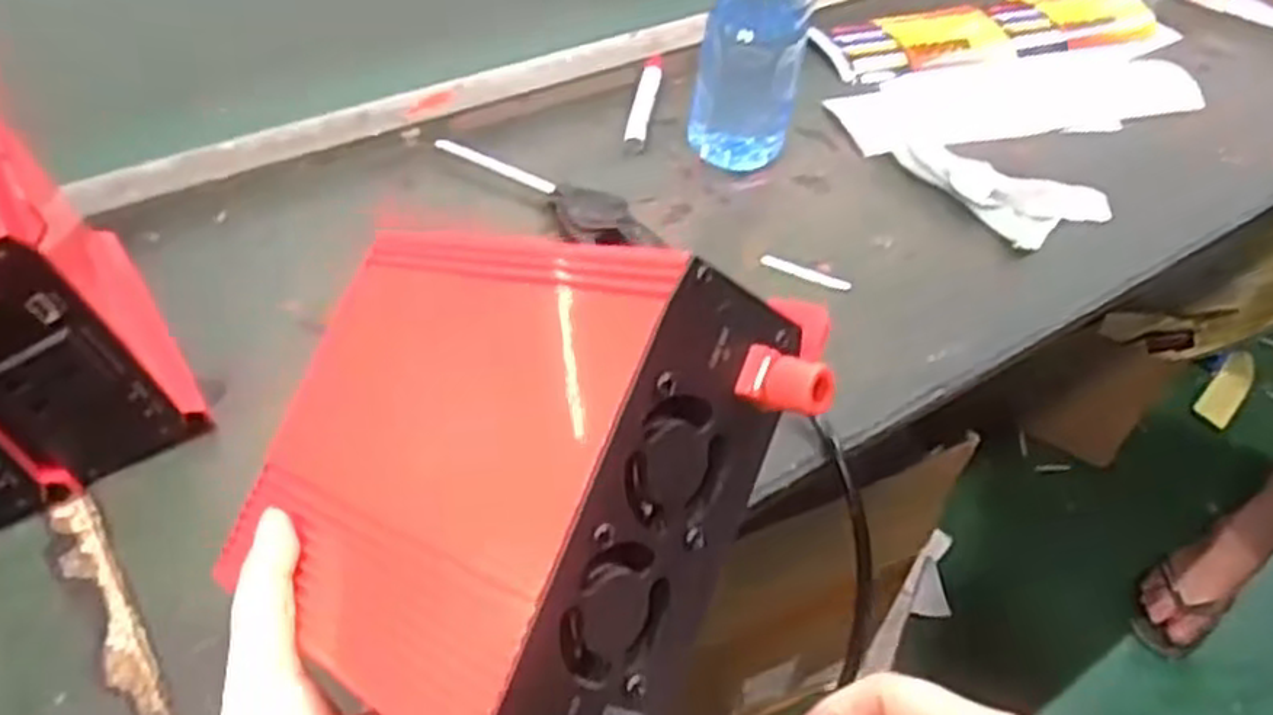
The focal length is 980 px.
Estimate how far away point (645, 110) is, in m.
0.759
